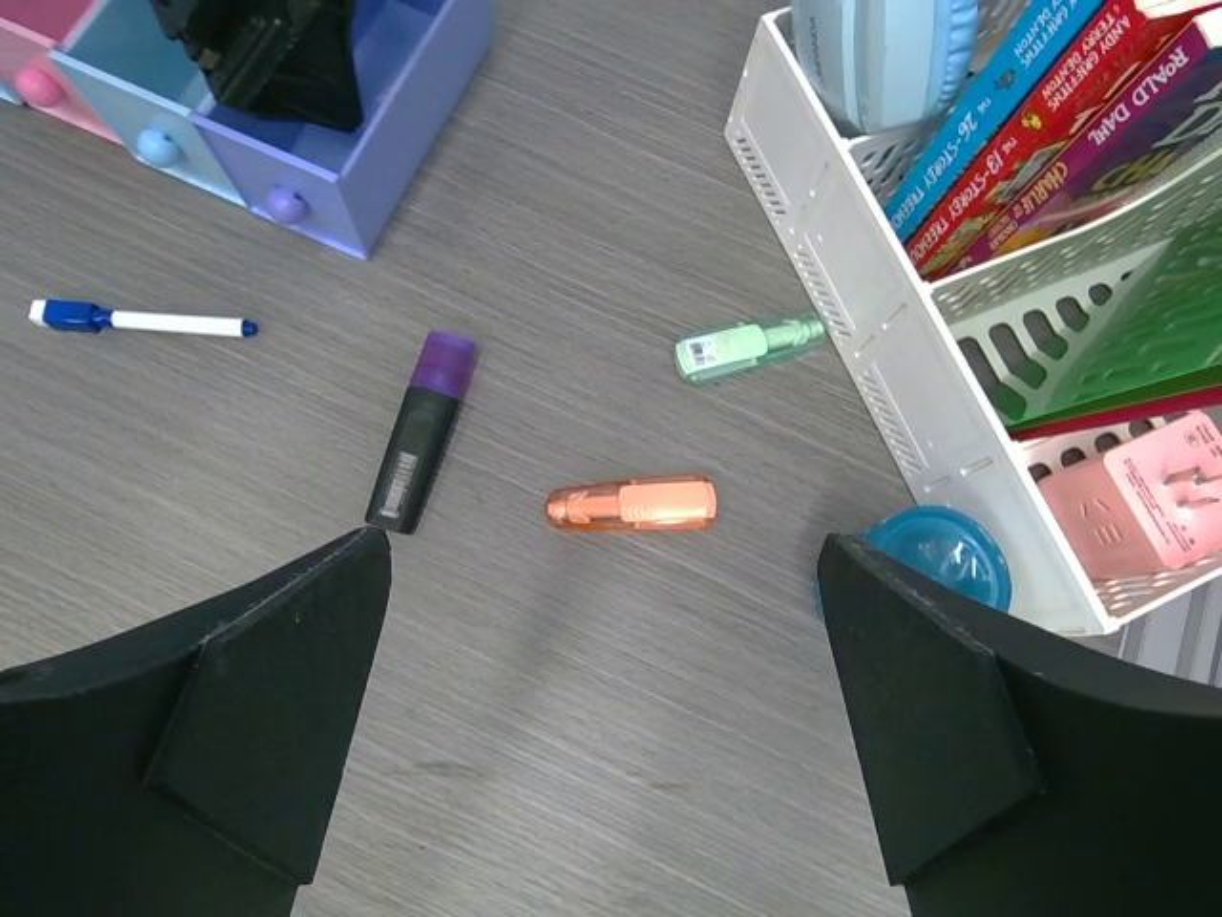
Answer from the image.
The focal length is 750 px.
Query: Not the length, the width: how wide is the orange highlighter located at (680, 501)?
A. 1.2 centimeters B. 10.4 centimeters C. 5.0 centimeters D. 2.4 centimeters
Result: D
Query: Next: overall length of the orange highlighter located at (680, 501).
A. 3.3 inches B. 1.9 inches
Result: A
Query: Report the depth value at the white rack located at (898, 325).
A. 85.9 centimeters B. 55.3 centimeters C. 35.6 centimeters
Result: C
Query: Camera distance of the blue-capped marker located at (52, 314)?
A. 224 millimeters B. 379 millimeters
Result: B
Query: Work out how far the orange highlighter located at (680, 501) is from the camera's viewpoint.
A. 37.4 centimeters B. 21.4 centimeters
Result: A
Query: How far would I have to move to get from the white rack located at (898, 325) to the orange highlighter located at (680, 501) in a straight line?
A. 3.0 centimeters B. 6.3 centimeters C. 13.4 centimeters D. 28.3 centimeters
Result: C
